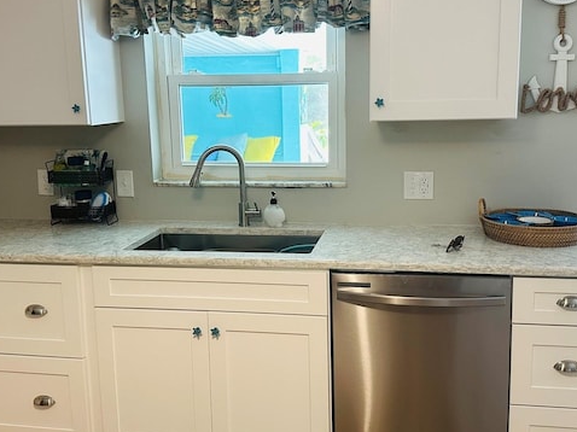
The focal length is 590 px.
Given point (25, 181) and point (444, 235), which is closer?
point (444, 235)

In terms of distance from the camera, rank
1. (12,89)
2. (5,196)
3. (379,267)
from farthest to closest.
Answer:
(5,196), (12,89), (379,267)

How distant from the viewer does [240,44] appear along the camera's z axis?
102 inches

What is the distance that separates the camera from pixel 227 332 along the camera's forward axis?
2126mm

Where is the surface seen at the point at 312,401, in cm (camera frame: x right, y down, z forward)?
(8, 66, 213)

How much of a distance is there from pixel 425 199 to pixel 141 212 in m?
1.27

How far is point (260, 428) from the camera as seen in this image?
2192mm

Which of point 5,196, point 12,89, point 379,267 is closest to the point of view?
point 379,267

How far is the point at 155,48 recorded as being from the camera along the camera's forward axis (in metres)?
2.63

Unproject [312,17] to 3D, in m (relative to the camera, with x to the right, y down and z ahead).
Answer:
(0.09, -0.78, 2.31)

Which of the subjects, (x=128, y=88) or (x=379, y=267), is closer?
(x=379, y=267)

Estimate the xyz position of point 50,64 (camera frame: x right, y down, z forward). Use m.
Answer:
(-0.94, -0.60, 2.33)

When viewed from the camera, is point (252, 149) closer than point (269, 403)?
No

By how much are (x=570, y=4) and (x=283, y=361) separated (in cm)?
171

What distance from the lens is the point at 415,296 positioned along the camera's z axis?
197 cm

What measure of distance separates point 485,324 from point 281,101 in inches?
50.0

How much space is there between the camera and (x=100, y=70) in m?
2.43

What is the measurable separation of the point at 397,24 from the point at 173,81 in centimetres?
108

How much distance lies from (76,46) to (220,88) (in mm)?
629

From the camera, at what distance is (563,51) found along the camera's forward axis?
2.24 meters

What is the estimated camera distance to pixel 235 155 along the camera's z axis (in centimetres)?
245

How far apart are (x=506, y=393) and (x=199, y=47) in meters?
1.87

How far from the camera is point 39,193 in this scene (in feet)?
9.10
